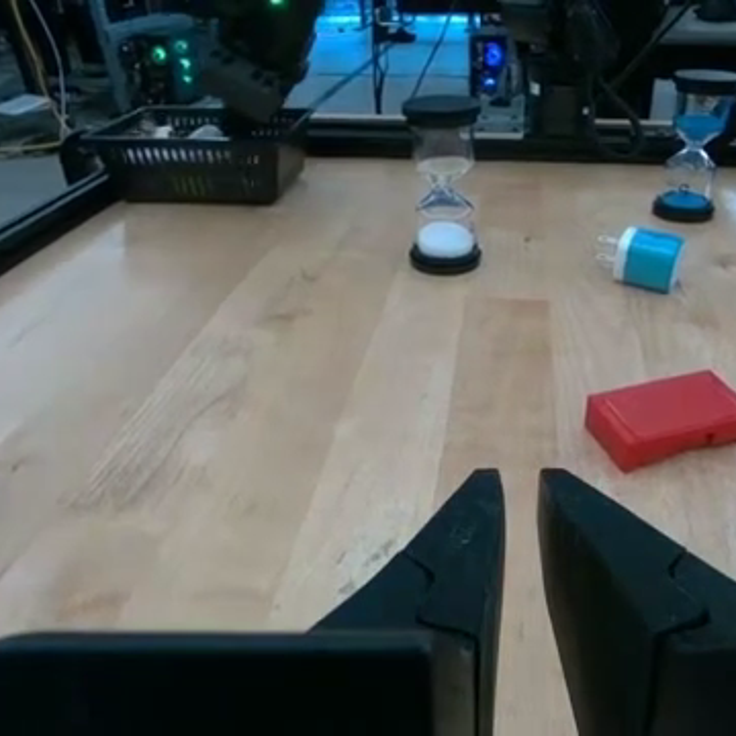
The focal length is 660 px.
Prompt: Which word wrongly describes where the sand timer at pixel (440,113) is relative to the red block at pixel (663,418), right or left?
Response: right

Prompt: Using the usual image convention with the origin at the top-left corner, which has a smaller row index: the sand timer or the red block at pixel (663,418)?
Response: the sand timer

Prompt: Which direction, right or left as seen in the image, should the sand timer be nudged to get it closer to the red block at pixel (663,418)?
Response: right

